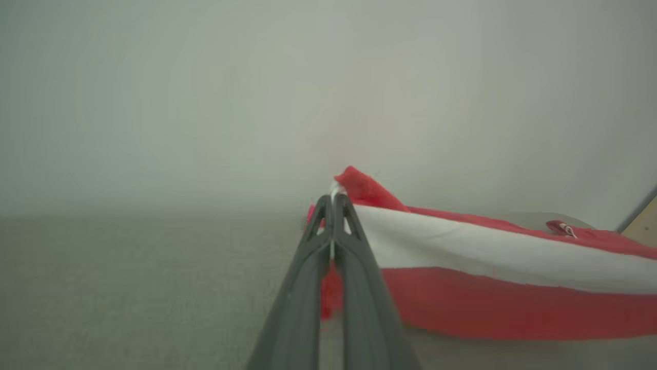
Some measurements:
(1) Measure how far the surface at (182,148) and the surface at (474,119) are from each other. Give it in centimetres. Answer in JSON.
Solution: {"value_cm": 55.9}
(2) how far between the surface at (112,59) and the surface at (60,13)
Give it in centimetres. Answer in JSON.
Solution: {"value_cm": 7.2}
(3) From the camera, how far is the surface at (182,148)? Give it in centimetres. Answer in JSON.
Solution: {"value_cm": 40.1}
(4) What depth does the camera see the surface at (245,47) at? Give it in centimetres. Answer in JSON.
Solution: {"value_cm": 35.4}
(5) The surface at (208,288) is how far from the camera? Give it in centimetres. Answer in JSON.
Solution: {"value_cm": 21.2}
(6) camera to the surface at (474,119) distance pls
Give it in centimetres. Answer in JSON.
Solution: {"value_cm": 51.4}
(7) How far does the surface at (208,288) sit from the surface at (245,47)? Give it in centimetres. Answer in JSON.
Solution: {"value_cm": 32.7}
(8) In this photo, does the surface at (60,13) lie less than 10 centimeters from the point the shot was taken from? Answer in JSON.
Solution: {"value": false}
